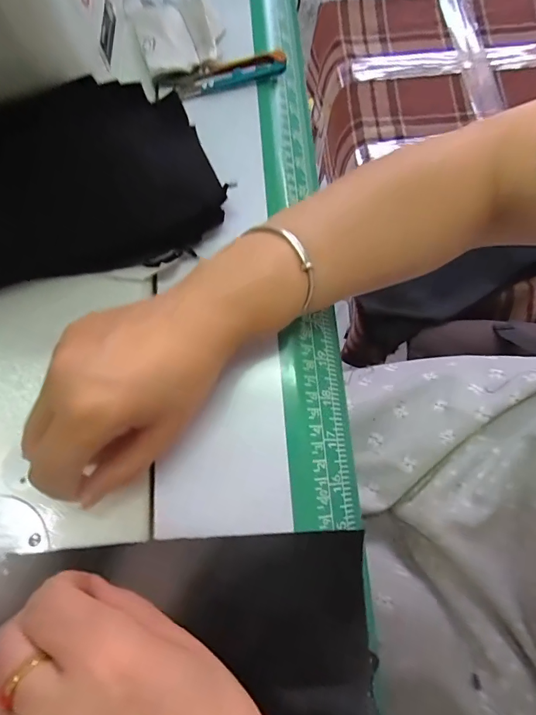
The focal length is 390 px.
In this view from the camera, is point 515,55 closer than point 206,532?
No

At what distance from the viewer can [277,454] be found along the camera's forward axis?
0.728 feet

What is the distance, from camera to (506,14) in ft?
2.502

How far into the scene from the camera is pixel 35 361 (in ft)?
0.801

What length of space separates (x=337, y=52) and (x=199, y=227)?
733 mm

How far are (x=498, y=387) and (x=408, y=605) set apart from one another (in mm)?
208

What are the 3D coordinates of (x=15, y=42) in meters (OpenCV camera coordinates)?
(-0.147, -0.183, 0.225)

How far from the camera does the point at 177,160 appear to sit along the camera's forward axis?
25.0 centimetres

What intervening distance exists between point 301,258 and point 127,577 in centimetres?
19.0

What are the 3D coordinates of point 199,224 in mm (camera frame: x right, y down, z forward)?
(-45, -89, 258)

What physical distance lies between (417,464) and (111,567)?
0.262 metres

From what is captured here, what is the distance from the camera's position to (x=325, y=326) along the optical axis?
0.258m

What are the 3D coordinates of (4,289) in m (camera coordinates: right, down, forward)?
(-0.169, -0.044, 0.249)

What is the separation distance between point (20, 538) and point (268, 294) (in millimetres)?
192

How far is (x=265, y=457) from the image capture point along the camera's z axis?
0.728 feet

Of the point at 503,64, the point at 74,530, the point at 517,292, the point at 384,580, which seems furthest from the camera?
the point at 503,64

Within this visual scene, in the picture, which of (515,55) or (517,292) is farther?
(515,55)

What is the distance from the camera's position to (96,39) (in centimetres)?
26.4

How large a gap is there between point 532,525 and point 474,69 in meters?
0.784

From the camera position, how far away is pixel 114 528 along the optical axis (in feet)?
0.703

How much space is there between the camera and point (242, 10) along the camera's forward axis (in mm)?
331

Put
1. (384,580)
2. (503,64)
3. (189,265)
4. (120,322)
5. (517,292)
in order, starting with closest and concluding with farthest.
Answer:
1. (120,322)
2. (189,265)
3. (384,580)
4. (517,292)
5. (503,64)

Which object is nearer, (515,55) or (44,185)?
(44,185)
